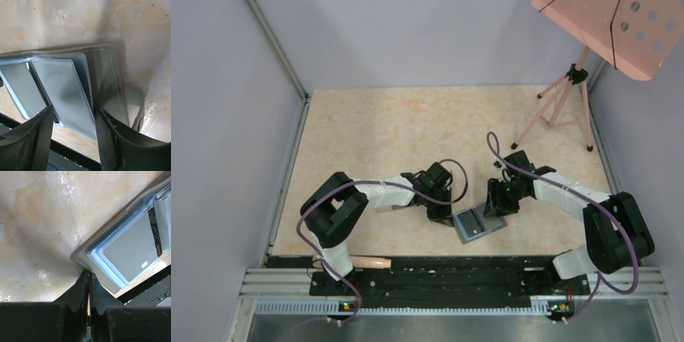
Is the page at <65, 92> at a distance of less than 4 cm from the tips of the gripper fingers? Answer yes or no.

Yes

